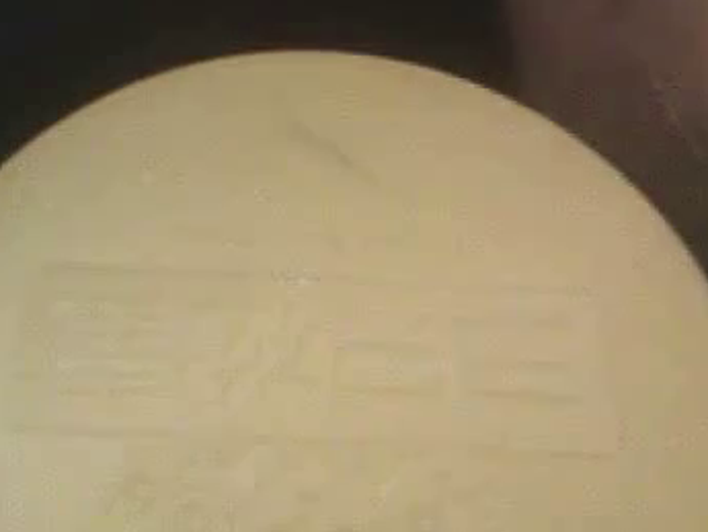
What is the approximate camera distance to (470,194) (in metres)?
0.080

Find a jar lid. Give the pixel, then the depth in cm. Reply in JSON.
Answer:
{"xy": [308, 372], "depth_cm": 7.2}

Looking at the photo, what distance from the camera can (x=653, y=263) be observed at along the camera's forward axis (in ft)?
0.262

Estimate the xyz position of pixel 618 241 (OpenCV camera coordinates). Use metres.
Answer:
(0.021, -0.002, 0.080)

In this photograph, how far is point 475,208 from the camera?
80mm

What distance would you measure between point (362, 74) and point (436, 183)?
0.46 inches

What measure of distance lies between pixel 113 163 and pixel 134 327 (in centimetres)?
1.4

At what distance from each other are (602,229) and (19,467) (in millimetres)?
46

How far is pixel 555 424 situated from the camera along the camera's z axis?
0.238 ft

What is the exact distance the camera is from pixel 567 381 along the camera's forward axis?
0.074 metres

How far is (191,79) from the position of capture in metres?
0.082

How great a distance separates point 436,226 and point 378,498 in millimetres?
21

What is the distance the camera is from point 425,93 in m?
0.084

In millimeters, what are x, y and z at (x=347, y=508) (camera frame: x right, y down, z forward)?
(0, 16, 69)

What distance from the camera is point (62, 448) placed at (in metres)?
0.068
